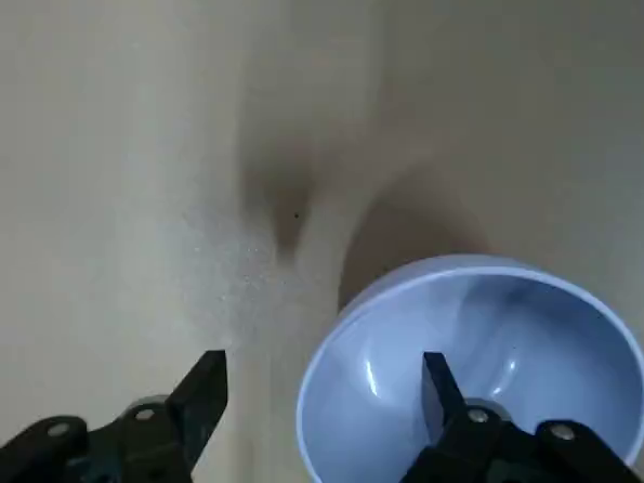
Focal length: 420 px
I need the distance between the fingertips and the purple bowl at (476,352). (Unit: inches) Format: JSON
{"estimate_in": 3.6}
